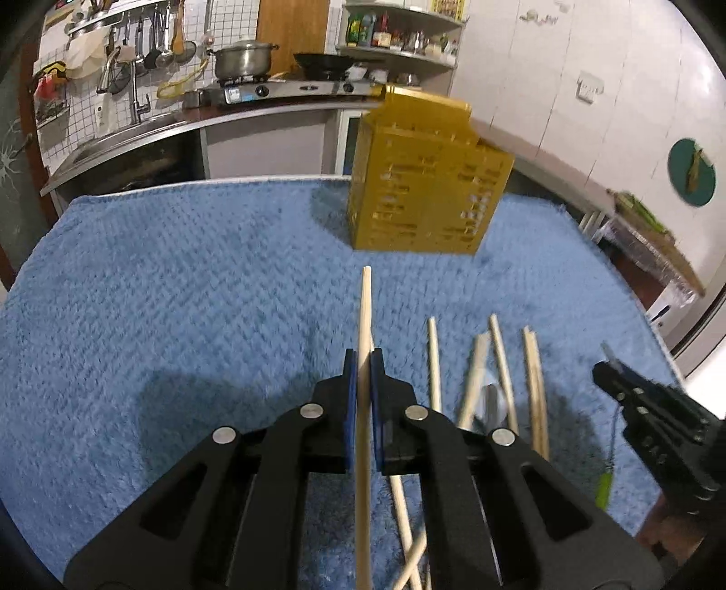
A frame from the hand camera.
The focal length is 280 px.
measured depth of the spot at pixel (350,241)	0.301 meters
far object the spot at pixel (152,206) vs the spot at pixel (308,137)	the spot at pixel (308,137)
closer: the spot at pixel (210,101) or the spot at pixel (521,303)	the spot at pixel (521,303)
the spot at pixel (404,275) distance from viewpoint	0.275 meters
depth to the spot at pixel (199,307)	0.209 meters
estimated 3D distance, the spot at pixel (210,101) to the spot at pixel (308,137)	0.507 meters
